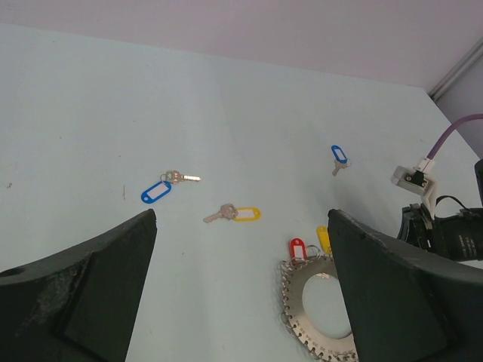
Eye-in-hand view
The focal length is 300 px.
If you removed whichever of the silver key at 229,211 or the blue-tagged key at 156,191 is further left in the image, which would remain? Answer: the silver key
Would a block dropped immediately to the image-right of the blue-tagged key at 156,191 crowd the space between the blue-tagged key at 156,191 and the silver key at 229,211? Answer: yes
